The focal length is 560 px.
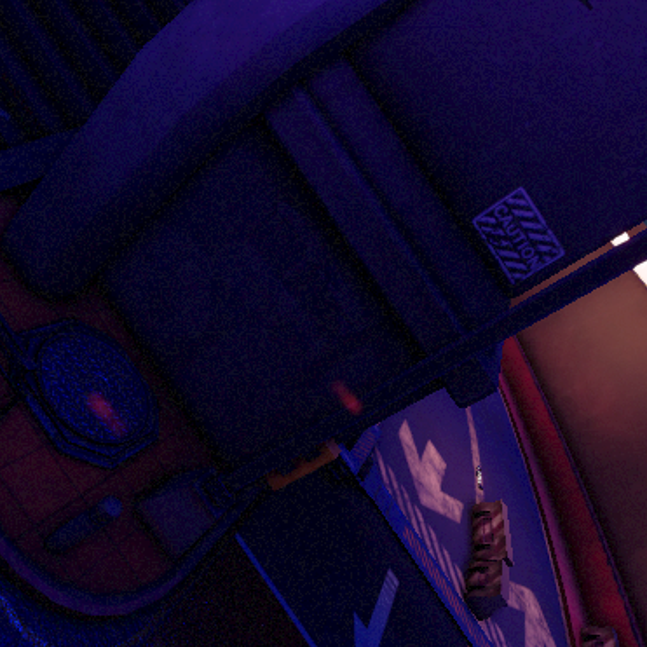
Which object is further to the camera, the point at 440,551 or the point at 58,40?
the point at 440,551

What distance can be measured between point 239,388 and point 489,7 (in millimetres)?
5148

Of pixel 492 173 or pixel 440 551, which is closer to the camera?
pixel 492 173

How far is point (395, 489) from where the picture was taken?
13.1 metres

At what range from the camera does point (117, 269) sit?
8059 millimetres

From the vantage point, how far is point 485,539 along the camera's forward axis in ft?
49.7

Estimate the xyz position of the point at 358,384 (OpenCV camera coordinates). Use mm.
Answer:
(414, 826, 7291)

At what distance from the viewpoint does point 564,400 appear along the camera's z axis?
2981cm

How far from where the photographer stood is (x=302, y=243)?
23.6ft

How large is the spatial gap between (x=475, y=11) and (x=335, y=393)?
4.42 m

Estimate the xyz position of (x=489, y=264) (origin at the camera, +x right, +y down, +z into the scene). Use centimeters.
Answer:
(188, -63, 705)

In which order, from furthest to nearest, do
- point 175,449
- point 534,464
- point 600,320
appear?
point 600,320
point 534,464
point 175,449

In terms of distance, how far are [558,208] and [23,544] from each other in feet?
21.8

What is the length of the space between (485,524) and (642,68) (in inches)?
492

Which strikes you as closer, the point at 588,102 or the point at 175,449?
the point at 588,102

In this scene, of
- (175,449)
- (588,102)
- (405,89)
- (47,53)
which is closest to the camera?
(588,102)

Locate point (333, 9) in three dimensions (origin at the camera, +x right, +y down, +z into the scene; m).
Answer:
(0.04, -3.03, 6.10)

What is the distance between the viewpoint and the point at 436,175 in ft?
23.1

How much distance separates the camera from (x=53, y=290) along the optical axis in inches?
278

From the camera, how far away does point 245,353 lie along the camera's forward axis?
769 cm

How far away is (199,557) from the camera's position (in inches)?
263

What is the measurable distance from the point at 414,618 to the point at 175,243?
8.30 m

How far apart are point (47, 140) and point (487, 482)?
16778 mm
